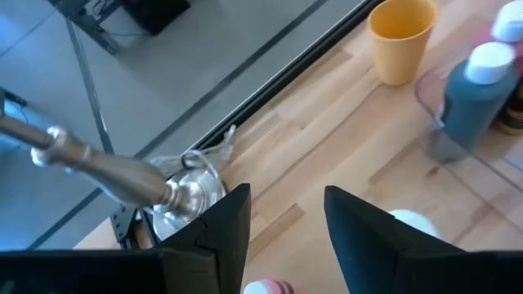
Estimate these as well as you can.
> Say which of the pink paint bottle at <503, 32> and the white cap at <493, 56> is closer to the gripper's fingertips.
the white cap
